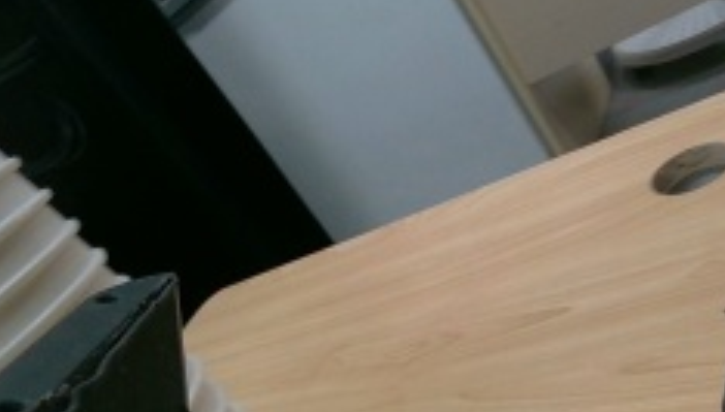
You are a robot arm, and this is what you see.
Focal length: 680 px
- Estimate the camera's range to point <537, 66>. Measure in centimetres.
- Approx. 160.3 cm
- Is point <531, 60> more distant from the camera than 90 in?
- No
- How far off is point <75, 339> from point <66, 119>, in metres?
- Approx. 1.647 m
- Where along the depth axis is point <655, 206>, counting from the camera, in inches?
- Approx. 15.0 in
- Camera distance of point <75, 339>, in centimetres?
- Approx. 7.8 cm
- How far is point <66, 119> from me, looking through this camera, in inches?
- Approx. 62.3 in
